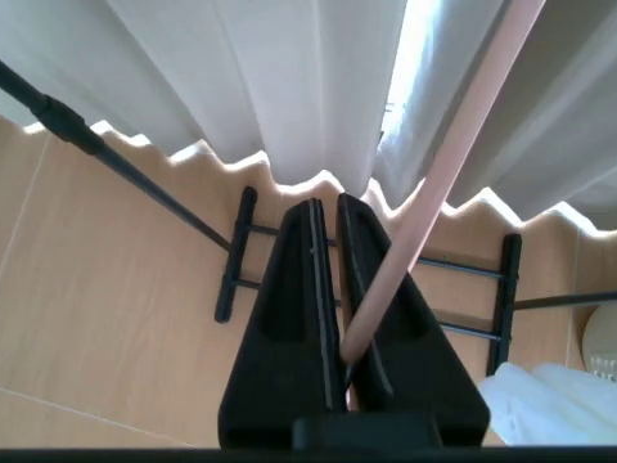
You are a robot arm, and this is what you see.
**For pixel x=94, y=50 and pixel x=170, y=423, whose distance to the camera is larger? Answer in a sentence.**
Given pixel x=94, y=50 and pixel x=170, y=423, the farther one from the lens is pixel x=170, y=423.

**Looking at this photo, what's the depth of pixel x=501, y=313? Answer in a sentence.**
By my estimate, pixel x=501, y=313 is 114.6 centimetres from the camera.

**How far into the scene is pixel x=486, y=296, counting from the camera? Answer in a sentence.**
The depth at pixel x=486, y=296 is 118.6 centimetres.

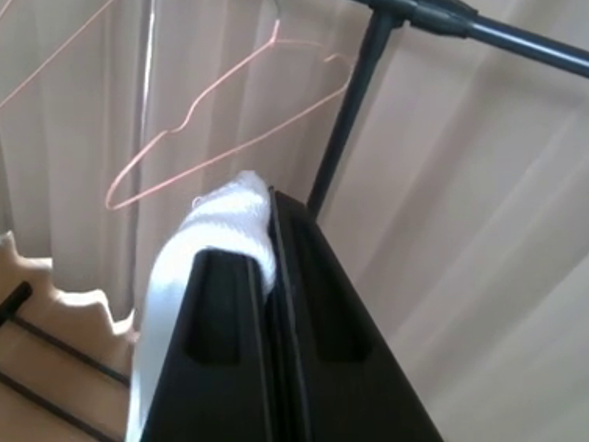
**For pixel x=522, y=181 and pixel x=41, y=416, whose distance to the camera is larger? Answer in a sentence.**
Given pixel x=522, y=181 and pixel x=41, y=416, the farther one from the lens is pixel x=41, y=416.

**Looking at this photo, what's the depth of pixel x=99, y=245? Answer in a sentence.**
By my estimate, pixel x=99, y=245 is 140.2 centimetres from the camera.

**How far into the scene is pixel x=536, y=355, counting from the camera? Answer in a sentence.**
The depth at pixel x=536, y=355 is 104.3 centimetres.

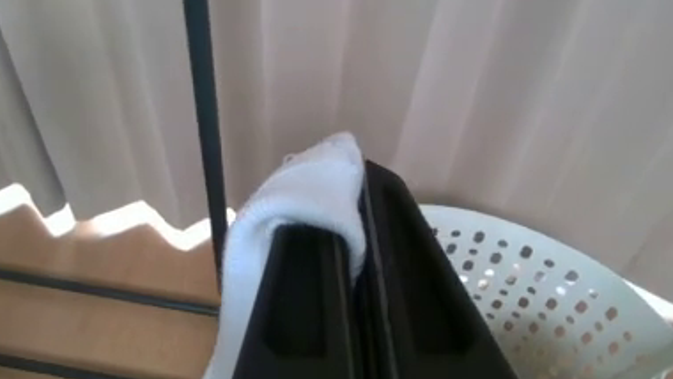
**Looking at this photo, what's the depth of pixel x=574, y=94? Answer in a sentence.**
By my estimate, pixel x=574, y=94 is 84.2 centimetres from the camera.

**How far into the scene is pixel x=45, y=296, counting from the camera? Answer in a sentence.**
The depth at pixel x=45, y=296 is 107.9 centimetres.

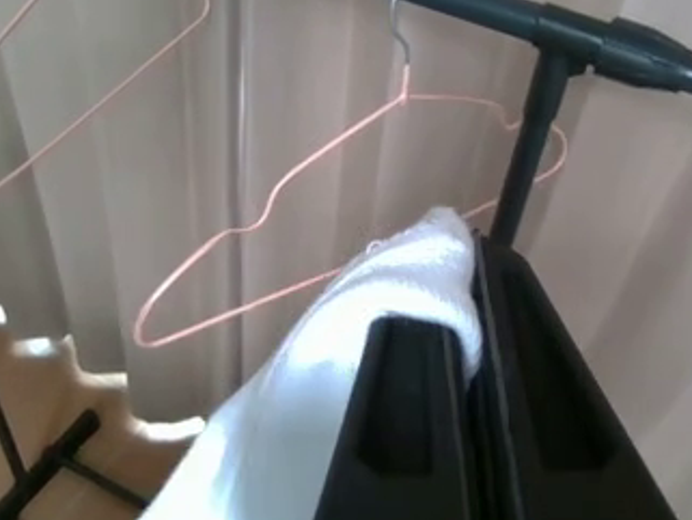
**Looking at this photo, what's the depth of pixel x=210, y=279? Answer in a sentence.**
By my estimate, pixel x=210, y=279 is 119.4 centimetres from the camera.

**How far into the scene is pixel x=102, y=473, counting from the camera? Answer in a sentence.**
The depth at pixel x=102, y=473 is 152.7 centimetres.

